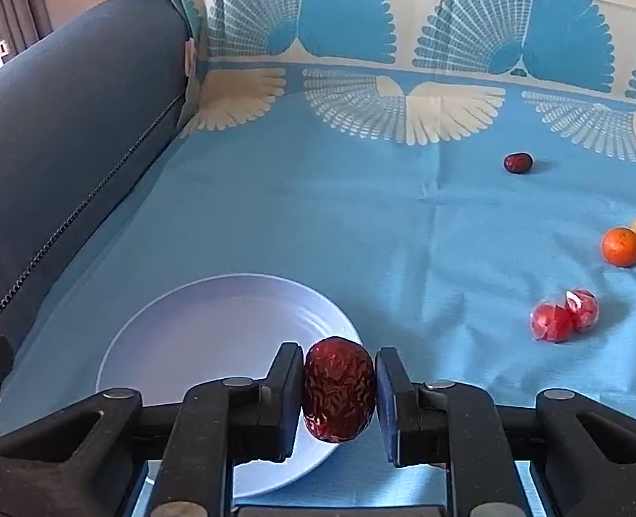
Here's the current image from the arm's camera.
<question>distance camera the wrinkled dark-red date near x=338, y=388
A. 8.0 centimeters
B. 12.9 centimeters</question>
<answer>B. 12.9 centimeters</answer>
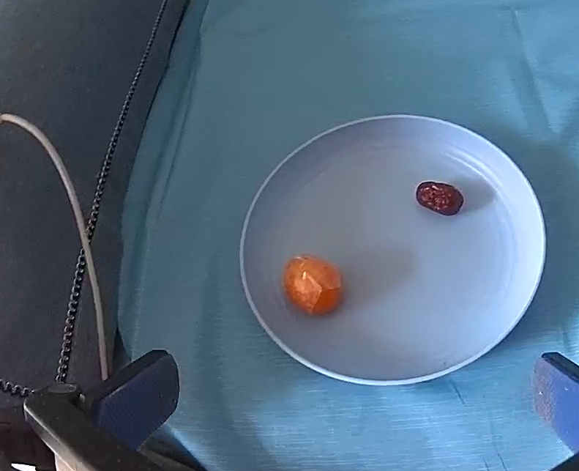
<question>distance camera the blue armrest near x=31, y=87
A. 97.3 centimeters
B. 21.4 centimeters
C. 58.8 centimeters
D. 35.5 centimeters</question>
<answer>D. 35.5 centimeters</answer>
